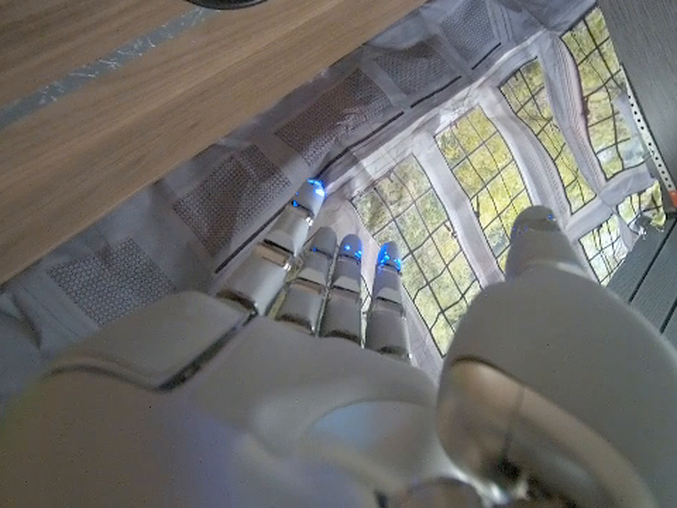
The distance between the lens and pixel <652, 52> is 145.4 cm.
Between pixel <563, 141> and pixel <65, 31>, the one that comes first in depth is pixel <65, 31>.
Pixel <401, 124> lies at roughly 59.5 cm from the camera.
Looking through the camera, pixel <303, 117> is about 57.8 cm away.
